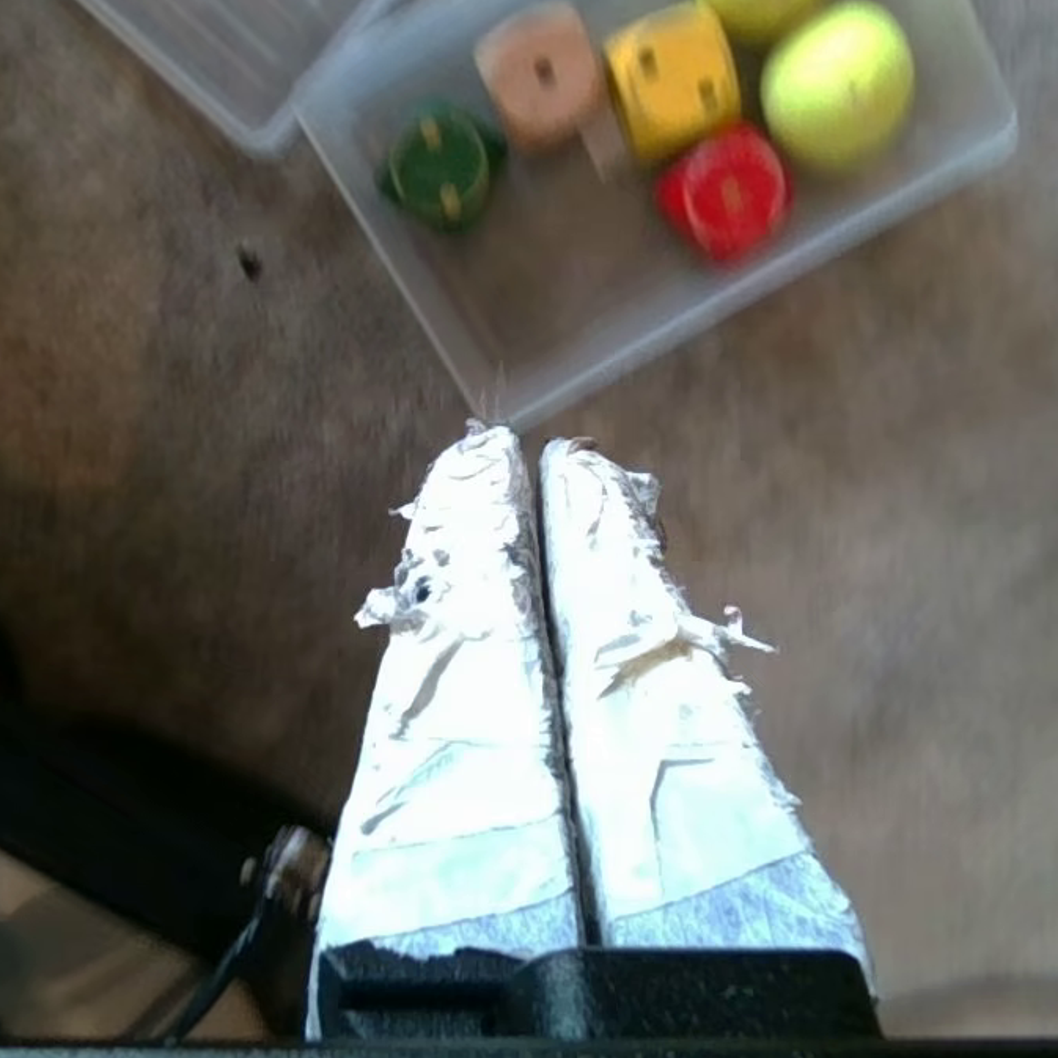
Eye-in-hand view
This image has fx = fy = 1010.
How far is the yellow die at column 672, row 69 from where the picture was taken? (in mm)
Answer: 451 mm.
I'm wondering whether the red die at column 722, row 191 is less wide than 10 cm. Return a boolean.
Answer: True
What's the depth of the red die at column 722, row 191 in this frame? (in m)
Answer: 0.466 m.
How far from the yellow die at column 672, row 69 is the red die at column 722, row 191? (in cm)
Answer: 5.8 cm.
